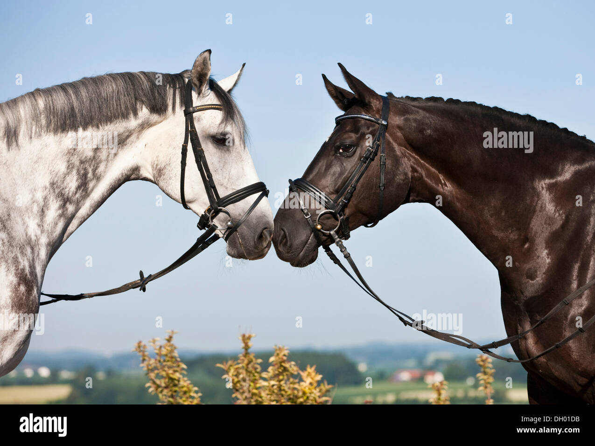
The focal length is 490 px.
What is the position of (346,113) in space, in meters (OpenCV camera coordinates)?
(0.42, -0.94, 4.22)

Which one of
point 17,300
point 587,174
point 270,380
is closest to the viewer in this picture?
point 17,300

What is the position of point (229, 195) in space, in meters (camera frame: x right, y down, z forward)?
(-0.55, -0.22, 3.95)

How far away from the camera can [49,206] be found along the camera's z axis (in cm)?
356

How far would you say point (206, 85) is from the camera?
4.05 m

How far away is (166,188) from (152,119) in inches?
22.1

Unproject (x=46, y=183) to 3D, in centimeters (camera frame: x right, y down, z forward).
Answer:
(-180, -28, 356)

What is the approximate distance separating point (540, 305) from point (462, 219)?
880 millimetres

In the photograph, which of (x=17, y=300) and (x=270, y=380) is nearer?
(x=17, y=300)

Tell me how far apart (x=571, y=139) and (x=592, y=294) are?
1276 mm

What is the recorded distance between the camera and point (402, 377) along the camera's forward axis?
10842 millimetres

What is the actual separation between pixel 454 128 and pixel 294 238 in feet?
5.24

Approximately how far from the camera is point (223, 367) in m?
7.54

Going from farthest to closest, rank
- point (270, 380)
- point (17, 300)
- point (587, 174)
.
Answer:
1. point (270, 380)
2. point (587, 174)
3. point (17, 300)

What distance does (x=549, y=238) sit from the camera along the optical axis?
3.80 meters

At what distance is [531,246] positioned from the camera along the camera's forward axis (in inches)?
151

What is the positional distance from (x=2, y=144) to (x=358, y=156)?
262 cm

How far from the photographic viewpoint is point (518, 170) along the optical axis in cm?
392

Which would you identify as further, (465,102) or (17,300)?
(465,102)

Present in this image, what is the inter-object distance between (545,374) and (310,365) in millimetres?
4231

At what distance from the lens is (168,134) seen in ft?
13.1

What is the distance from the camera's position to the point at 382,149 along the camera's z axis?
4.00 meters

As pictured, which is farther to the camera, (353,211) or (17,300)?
(353,211)
